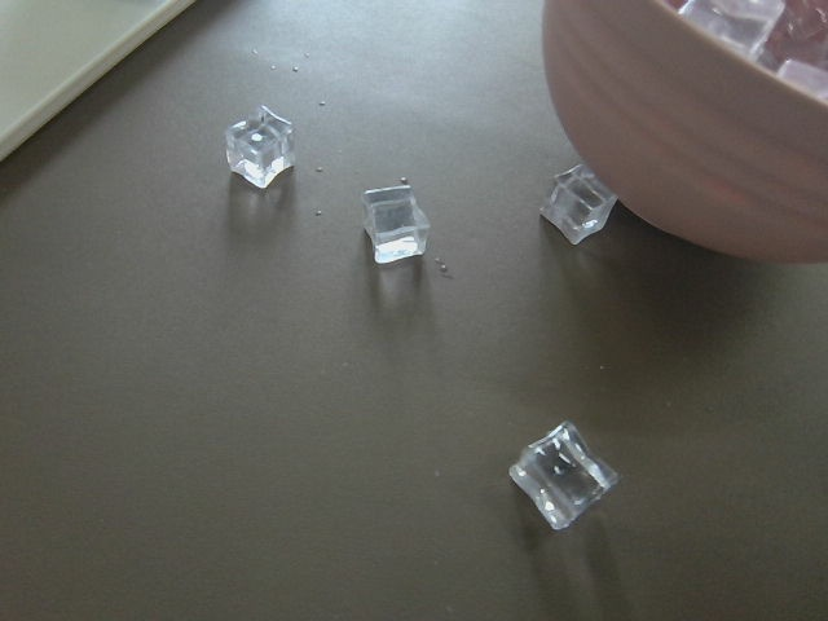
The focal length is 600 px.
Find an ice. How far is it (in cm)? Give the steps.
Pixel: (556, 471)
Opposite edges: (533, 442), (589, 505)
Size in pixels = √((589 − 533)² + (505 − 442)²) = 84 px
Real size ≈ 2.6 cm
Distance = focal length × real size ÷ size in pixels = 600 × 2.6 ÷ 84 = 18.6 cm
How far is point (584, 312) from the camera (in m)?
0.238
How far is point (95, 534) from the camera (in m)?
0.173
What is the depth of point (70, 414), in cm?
19.3
